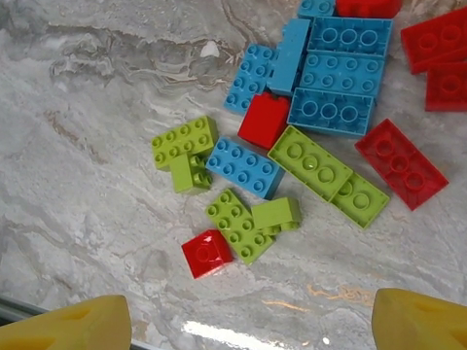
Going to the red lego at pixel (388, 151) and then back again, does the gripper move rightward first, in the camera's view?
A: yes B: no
A
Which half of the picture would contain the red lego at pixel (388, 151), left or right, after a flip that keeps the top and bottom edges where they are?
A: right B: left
B
